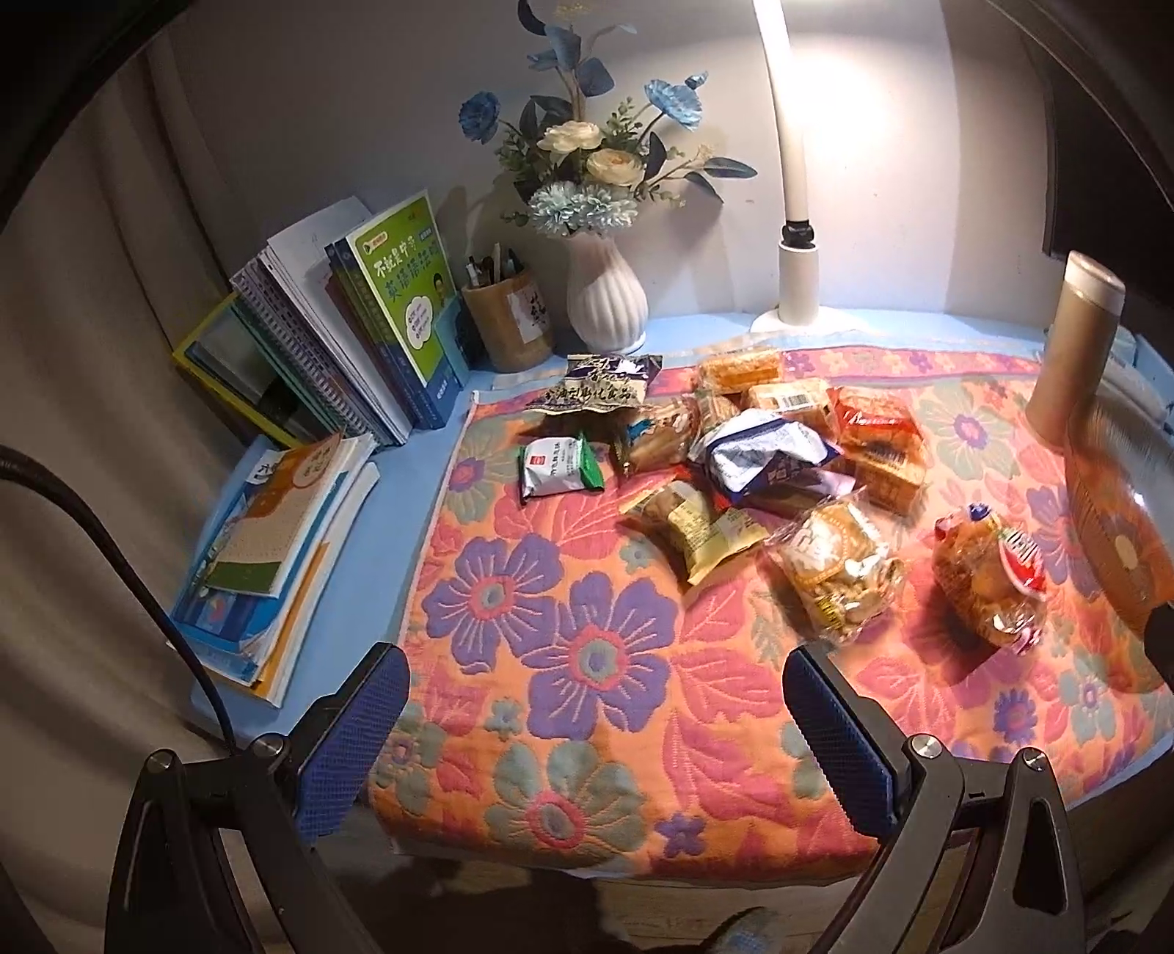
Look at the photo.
Facing the same way as the lens, would the lamp post at (x=797, y=272) be off to your left or right? right
Would pulling the green-and-white packet at (x=558, y=467) toward the lamp post at (x=797, y=272) mean dragging it to the right in the image? yes
In pixel coordinates with the origin at the top-left and y increasing downward, which has the smaller y value: the green-and-white packet at (x=558, y=467) or the pen cup at (x=507, y=320)? the pen cup
